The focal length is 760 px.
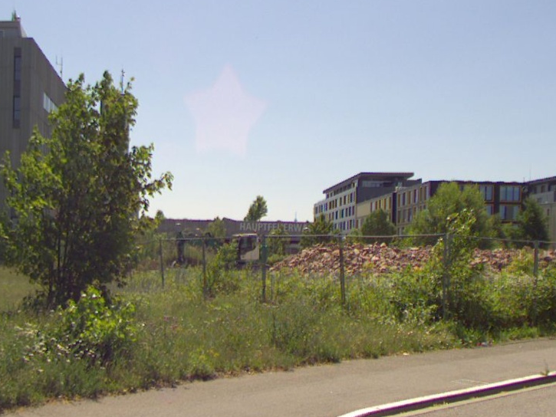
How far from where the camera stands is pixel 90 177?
1660 centimetres

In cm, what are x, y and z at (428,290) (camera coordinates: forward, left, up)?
(1563, -292, -159)

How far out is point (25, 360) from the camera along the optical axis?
25.5 feet

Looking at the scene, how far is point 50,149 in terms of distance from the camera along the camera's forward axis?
15754 mm

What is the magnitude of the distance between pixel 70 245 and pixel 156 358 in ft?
27.4

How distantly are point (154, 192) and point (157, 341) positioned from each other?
741cm

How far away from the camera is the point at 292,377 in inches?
372

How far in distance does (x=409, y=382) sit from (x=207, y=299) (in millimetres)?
11399

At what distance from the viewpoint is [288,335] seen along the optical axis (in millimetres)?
11149

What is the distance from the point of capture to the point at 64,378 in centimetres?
776

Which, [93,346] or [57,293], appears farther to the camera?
[57,293]

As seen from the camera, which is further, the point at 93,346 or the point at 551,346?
the point at 551,346

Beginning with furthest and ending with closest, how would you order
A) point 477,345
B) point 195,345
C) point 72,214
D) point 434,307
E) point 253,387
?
point 72,214
point 434,307
point 477,345
point 195,345
point 253,387

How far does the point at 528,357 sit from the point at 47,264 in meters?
9.46

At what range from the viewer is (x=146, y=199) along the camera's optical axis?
16.6m

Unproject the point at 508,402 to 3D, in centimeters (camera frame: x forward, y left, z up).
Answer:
(876, -250, -208)

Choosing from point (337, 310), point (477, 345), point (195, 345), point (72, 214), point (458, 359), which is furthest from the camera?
point (337, 310)

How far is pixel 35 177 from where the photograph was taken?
15.7m

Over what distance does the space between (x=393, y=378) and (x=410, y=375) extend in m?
0.46

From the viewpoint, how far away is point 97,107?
1598cm

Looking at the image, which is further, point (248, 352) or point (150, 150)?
point (150, 150)

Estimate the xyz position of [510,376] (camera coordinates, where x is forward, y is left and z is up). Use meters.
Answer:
(10.32, -2.96, -2.12)

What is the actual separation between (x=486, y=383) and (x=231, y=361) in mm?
3133
